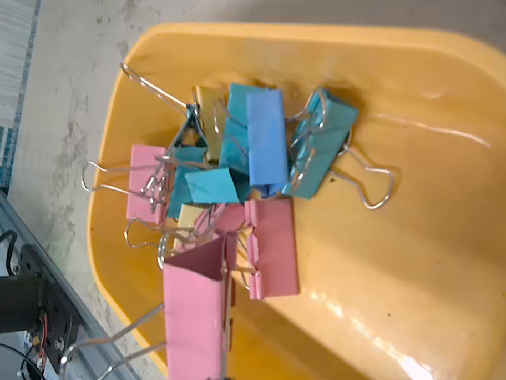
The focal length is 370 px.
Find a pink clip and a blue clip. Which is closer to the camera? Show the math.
Pink clip: at (269, 214), depth ≈ 21.3 cm
Blue clip: at (321, 133), depth ≈ 18.5 cm
Comparison: 18.5 < 21.3
Answer: blue clip
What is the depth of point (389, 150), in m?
0.182
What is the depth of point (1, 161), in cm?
70.0
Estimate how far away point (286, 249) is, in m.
0.213
